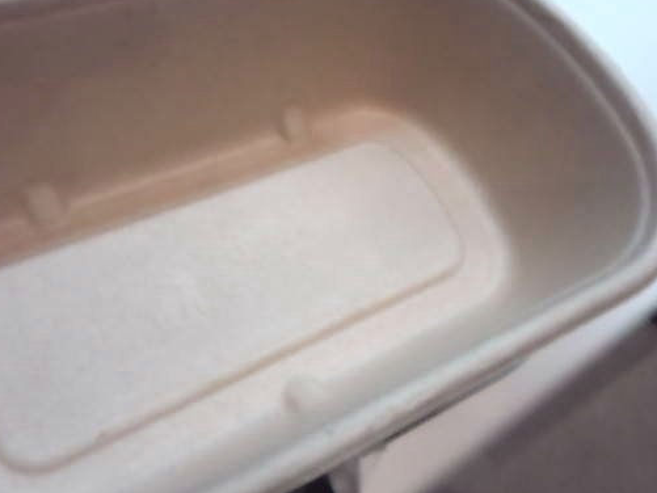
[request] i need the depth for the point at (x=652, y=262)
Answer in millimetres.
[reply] 122 mm
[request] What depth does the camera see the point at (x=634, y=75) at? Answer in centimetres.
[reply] 22.3 cm
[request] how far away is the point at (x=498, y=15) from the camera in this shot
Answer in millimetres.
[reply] 161 mm
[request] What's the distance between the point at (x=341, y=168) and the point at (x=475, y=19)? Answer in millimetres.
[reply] 57 mm
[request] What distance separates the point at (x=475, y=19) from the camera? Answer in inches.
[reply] 6.5 in
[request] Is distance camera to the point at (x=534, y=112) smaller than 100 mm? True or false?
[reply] false
